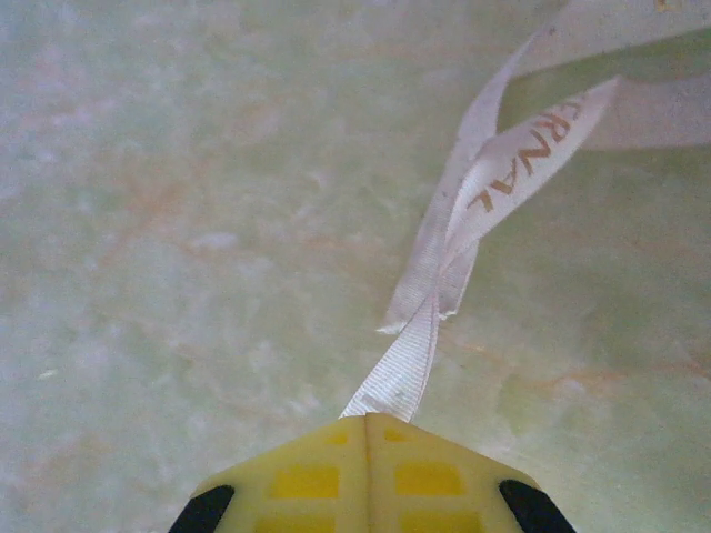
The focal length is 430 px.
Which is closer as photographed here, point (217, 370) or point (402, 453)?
point (402, 453)

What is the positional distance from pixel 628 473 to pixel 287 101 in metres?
0.195

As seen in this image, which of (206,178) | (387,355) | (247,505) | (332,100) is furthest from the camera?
(206,178)

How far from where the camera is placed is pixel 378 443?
0.077 metres

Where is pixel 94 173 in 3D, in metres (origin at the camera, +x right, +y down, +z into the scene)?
(-0.159, -0.056, 0.258)

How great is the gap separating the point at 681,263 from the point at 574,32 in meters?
0.085

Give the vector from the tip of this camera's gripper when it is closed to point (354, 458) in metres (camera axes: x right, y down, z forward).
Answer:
(-0.002, -0.005, -0.022)

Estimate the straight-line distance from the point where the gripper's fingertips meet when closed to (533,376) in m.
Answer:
0.079

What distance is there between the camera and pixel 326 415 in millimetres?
180

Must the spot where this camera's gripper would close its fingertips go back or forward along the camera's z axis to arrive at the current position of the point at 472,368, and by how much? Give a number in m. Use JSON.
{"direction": "forward", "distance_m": 0.063}

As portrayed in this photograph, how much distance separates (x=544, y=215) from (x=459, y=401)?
7.3 cm

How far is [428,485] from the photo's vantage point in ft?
0.233

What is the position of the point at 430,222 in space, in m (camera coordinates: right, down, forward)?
(0.028, -0.017, 0.166)

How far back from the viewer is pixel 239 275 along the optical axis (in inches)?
8.07

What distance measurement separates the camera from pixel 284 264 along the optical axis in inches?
7.64

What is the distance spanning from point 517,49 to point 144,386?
234 mm

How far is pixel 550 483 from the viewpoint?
0.468ft

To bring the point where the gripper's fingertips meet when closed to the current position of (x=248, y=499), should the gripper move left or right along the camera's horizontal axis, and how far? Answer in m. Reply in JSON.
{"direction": "left", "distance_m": 0.017}

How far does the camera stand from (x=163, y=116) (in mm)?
235

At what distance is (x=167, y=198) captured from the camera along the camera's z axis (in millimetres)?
230

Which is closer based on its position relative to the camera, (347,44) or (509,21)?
(509,21)

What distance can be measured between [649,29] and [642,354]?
105 millimetres

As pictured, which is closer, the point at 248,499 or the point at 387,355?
the point at 248,499

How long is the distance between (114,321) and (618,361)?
0.243m

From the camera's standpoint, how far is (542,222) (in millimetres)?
149

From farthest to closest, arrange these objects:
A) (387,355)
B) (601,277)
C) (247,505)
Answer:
(387,355) → (601,277) → (247,505)

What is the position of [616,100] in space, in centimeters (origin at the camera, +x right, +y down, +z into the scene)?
(8.5, -5.5, 14.2)
